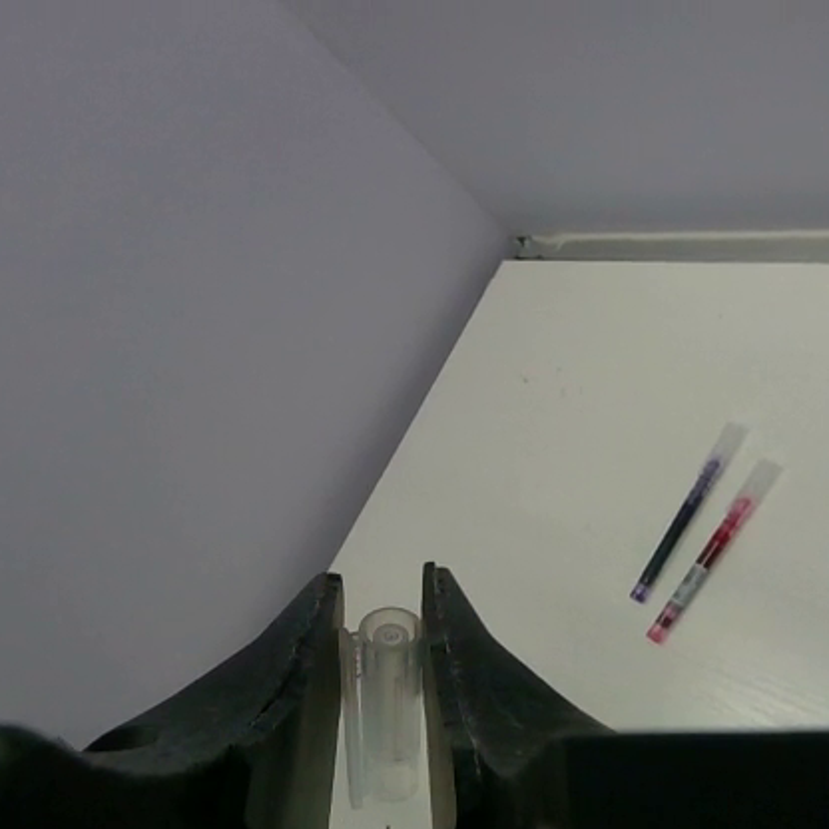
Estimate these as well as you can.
### For alignment with the pen at (764,473), would you move the gripper left or right?
A) right
B) left
A

### What is the remaining forward travel for the fingers to reach the pen at (764,473)?
A) 0.253 m
B) 0.120 m
C) 0.057 m
A

